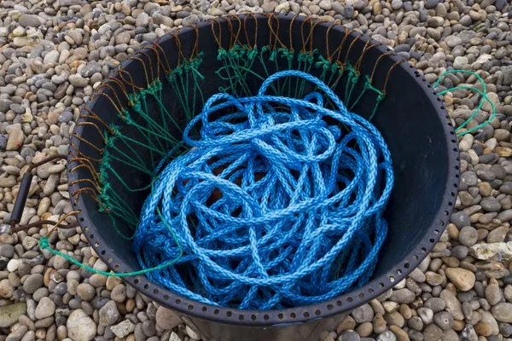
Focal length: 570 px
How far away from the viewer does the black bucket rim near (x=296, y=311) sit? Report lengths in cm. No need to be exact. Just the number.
60
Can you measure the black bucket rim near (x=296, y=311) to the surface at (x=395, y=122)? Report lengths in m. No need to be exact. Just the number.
0.35
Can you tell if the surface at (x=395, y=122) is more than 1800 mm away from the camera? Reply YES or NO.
NO
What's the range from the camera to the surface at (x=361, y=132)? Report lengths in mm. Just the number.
825
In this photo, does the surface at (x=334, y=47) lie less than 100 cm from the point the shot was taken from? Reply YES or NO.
YES
